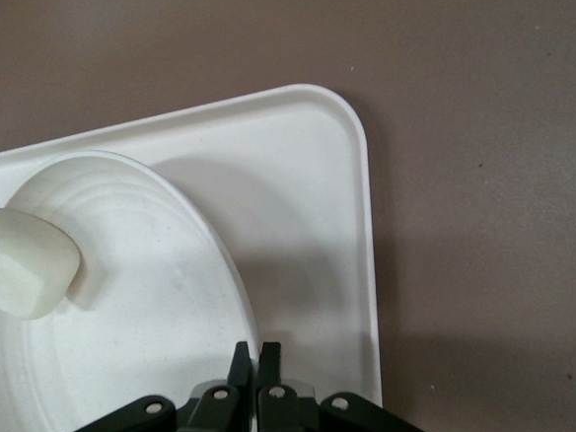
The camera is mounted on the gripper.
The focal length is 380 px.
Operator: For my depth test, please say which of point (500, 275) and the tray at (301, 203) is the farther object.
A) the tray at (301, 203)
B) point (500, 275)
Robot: A
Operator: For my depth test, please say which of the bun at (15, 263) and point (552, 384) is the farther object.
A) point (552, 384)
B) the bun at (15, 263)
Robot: B
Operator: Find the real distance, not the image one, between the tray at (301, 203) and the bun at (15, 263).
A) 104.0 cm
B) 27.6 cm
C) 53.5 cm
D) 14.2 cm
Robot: D
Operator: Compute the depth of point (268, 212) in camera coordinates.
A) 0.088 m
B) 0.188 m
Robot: B
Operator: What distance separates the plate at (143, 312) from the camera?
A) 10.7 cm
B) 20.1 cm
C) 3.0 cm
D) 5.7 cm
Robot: B
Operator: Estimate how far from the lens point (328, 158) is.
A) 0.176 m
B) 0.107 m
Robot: A
